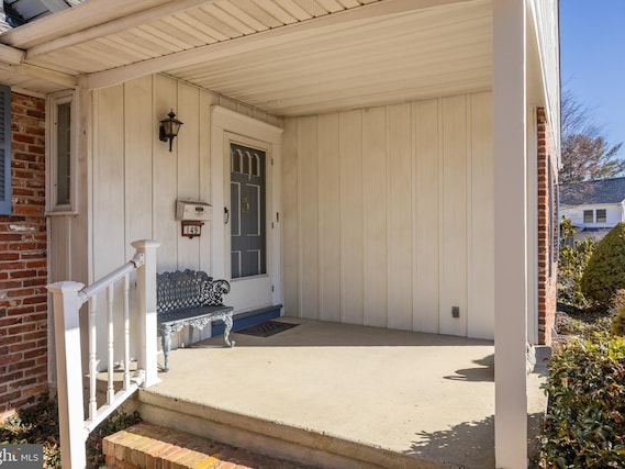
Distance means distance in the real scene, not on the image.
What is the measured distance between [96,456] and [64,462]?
0.40m

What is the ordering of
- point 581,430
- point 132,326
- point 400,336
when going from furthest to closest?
point 400,336, point 132,326, point 581,430

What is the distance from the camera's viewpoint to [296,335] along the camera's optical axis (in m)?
4.59

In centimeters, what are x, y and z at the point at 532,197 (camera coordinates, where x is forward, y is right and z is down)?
(421, 211, -36)

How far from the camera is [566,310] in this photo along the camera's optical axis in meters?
7.26

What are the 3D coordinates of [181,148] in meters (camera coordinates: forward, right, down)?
(4.21, -1.24, -0.81)

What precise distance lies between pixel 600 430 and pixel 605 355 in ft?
1.43

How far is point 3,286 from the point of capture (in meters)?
3.31

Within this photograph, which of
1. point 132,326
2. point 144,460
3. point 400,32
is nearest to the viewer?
point 144,460

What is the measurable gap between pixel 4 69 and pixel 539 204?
4481mm

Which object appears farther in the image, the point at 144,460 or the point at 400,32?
the point at 400,32

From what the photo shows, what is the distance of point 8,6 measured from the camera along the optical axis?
11.6 feet

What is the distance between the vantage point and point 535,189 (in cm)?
419

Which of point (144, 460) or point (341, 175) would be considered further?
point (341, 175)

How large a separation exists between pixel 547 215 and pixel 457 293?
3.83 feet

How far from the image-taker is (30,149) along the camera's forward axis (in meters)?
3.48

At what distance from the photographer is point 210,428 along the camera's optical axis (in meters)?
2.79

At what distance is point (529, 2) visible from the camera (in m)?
2.47

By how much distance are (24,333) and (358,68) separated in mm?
3454

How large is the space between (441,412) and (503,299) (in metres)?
0.97

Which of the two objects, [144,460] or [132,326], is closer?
[144,460]

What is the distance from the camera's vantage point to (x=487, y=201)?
445 centimetres

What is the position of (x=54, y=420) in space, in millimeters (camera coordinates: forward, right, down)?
(3373, -1955, 1406)
